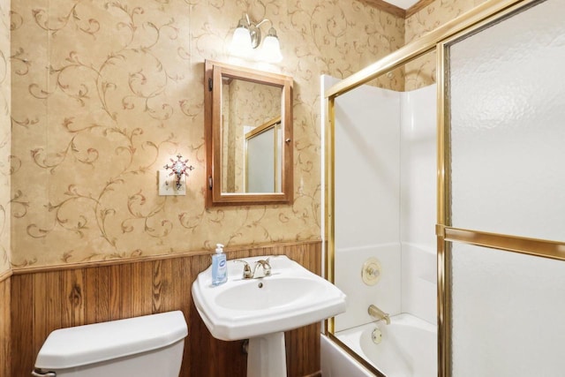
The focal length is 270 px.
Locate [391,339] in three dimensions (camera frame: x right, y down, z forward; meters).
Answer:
(0.69, 0.95, 1.73)

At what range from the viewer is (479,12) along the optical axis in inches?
35.3

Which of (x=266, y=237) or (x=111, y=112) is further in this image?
(x=266, y=237)

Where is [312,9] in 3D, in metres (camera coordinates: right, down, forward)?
(0.18, -1.07, 1.64)

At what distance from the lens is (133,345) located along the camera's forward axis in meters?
0.97

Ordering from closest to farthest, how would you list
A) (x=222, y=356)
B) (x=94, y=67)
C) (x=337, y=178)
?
1. (x=94, y=67)
2. (x=222, y=356)
3. (x=337, y=178)

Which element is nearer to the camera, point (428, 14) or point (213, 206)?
point (213, 206)

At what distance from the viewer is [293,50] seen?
157 centimetres

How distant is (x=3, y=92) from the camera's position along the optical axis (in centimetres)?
97

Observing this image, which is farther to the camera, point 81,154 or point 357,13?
point 357,13

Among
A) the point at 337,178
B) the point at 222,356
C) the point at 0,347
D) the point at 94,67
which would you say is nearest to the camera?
the point at 0,347

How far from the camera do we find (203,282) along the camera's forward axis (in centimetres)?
121

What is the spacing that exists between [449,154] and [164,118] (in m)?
1.21

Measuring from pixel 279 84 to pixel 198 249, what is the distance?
96 cm

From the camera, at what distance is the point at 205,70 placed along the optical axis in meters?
1.33

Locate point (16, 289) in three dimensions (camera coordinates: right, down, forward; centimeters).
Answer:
(-100, 38, 103)

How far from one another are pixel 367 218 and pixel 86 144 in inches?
62.0

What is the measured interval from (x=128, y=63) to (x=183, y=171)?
52 cm

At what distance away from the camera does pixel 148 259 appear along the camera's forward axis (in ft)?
4.00

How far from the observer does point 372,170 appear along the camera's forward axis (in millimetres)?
1831

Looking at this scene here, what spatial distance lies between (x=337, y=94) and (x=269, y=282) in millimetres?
1106

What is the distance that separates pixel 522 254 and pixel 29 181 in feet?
5.84

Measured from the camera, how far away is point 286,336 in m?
1.53
